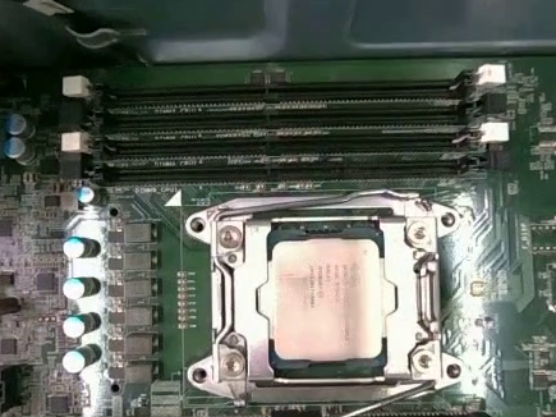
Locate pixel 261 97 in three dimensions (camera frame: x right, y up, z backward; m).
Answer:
(-0.006, 0.041, -0.193)

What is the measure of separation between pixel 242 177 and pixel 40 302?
9.0cm

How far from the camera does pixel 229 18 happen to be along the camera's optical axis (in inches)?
6.82

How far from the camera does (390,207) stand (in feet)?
0.621

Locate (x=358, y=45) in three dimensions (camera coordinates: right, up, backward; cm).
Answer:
(3.0, 6.0, -19.0)

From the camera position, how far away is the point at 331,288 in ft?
0.595

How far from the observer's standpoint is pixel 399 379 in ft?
0.590

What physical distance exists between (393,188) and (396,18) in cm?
5.9

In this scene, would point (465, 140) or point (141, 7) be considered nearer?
point (141, 7)

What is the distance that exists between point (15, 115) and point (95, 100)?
31 millimetres

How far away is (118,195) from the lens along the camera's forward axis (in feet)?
0.631

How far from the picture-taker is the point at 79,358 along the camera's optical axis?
0.178m

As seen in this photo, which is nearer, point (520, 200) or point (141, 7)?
point (141, 7)

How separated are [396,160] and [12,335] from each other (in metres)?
0.159

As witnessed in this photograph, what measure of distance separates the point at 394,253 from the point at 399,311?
2.1cm

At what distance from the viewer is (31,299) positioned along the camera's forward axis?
0.616 ft

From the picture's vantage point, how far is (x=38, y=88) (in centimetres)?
19.7

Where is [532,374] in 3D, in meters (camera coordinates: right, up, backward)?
(0.094, -0.062, -0.187)

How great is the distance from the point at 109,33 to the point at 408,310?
0.469 feet

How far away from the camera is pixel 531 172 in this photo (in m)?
0.195

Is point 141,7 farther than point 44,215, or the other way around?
point 44,215
